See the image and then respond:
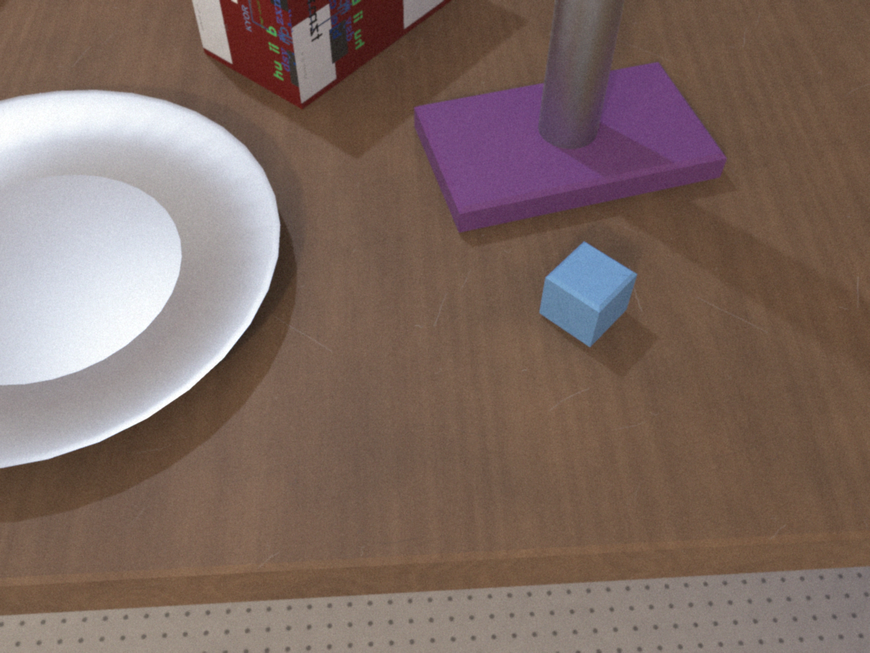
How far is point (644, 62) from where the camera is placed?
0.433 metres

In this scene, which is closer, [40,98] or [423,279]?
[423,279]

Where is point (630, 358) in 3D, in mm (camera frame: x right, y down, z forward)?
(73, 12, 327)

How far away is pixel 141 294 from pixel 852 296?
27.7cm

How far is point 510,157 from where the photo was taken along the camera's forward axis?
0.369 m

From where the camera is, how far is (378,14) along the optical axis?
16.37 inches

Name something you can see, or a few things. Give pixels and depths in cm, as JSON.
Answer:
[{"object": "cube", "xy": [586, 293], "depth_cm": 31.4}]

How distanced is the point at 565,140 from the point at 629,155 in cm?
2.8

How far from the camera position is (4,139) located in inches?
14.84

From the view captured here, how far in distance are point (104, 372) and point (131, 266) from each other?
0.053 m

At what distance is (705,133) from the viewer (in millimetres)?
380

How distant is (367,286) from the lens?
1.135 ft

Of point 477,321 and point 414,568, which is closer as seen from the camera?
point 414,568

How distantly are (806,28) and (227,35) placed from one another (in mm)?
291

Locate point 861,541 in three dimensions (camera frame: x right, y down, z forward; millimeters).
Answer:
(141, 71, 290)

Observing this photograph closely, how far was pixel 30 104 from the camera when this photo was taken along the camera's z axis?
385 mm

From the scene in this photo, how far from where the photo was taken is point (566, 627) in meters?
0.885

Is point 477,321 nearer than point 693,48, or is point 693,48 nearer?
point 477,321
